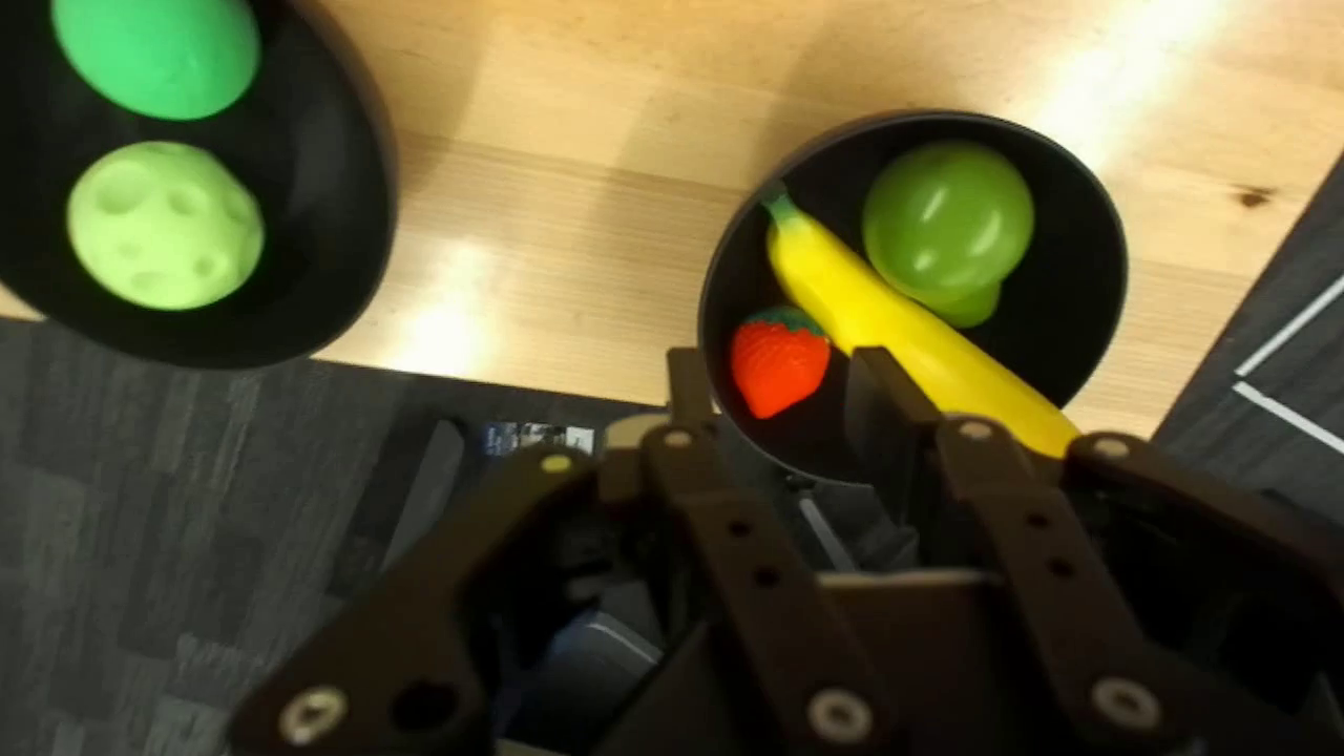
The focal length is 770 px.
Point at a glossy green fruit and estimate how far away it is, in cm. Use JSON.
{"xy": [949, 219], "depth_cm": 30.1}
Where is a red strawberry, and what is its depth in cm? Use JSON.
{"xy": [777, 379], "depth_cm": 33.8}
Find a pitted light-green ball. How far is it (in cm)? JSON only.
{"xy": [164, 226], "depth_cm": 29.4}
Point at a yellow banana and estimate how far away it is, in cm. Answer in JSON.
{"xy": [925, 341], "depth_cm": 31.6}
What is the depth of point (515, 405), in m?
1.272
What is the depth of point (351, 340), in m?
0.384
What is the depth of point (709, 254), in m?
0.360
